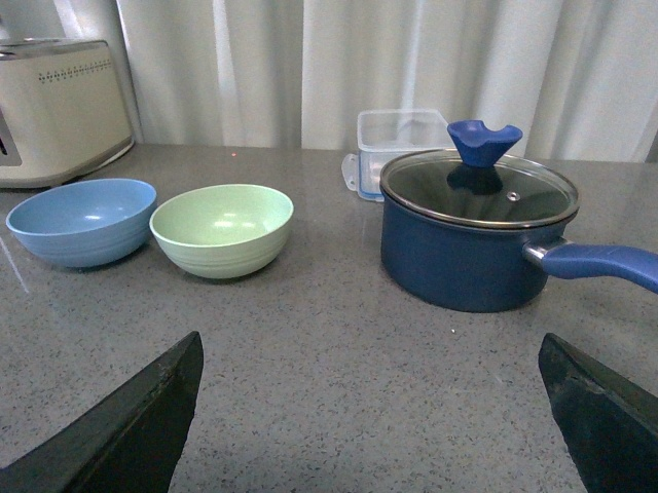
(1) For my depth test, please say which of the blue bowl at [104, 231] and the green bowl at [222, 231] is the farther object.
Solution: green bowl
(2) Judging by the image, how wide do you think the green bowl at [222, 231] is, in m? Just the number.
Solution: 0.123
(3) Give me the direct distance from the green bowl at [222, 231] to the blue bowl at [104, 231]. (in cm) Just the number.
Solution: 11.5
